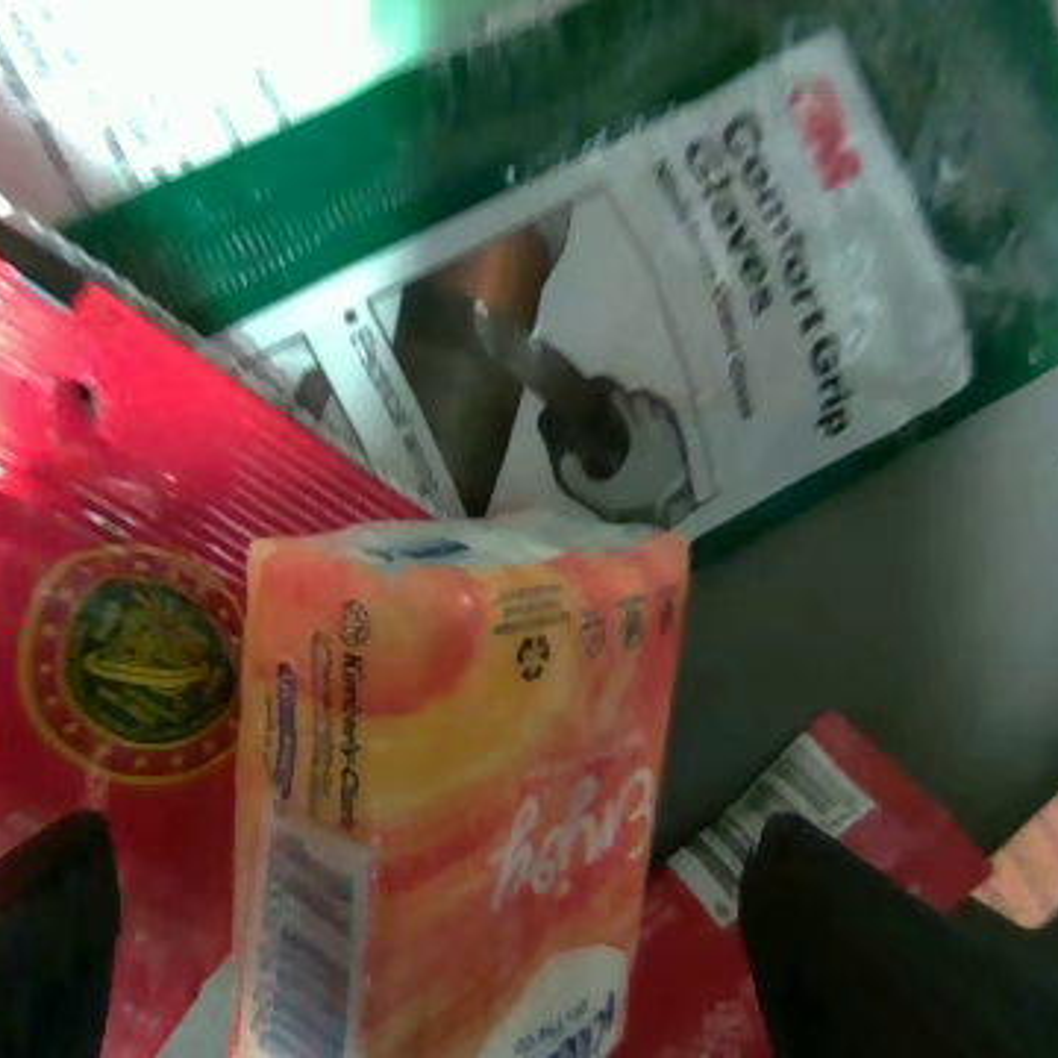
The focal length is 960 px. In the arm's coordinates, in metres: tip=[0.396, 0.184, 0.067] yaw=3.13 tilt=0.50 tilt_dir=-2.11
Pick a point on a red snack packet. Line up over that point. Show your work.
Red snack packet: at (833, 780)
Going straight down, the gripper lands at: (415, 867)
Offset right in the picture ≈ 0.079 m
Offset up in the picture ≈ -0.008 m, after correcting for the viewing angle (in raw pixels, the point is above the landing spot)
Picture right, in the arm's axes = (cos(yaw), sin(yaw)) = (cos(3.13), sin(3.13)) = (-1.000, 0.012)
Picture up, in the arm's axes = (-sin(yaw), cos(yaw)) = (-0.012, -1.000)
Move = offset right * picture right + offset up * picture up = 0.079 * (-1.000, 0.012) + (-0.008) * (-0.012, -1.000) = (-0.079, 0.009) m
New position = tip + move = (0.396, 0.184) + (-0.079, 0.009) = (0.317, 0.193) m
Distance to move = sqrt((-0.079)^2 + 0.009^2) = 0.080 m
Lined up already (within 0.02 m)? 0.080 >= 0.02, so no
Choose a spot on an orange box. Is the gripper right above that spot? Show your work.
Orange box: at (459, 659)
Going straight down, the gripper lands at: (415, 867)
Offset right in the picture ≈ 0.000 m
Offset up in the picture ≈ 0.023 m
Picture right, in the arm's axes = (cos(yaw), sin(yaw)) = (cos(3.13), sin(3.13)) = (-1.000, 0.012)
Picture up, in the arm's axes = (-sin(yaw), cos(yaw)) = (-0.012, -1.000)
Move = offset right * picture right + offset up * picture up = 0.000 * (-1.000, 0.012) + 0.023 * (-0.012, -1.000) = (0.000, -0.023) m
New position = tip + move = (0.396, 0.184) + (0.000, -0.023) = (0.396, 0.161) m
Distance to move = sqrt(0.000^2 + (-0.023)^2) = 0.023 m
Lined up (within 0.02 m)? 0.023 >= 0.02, so no
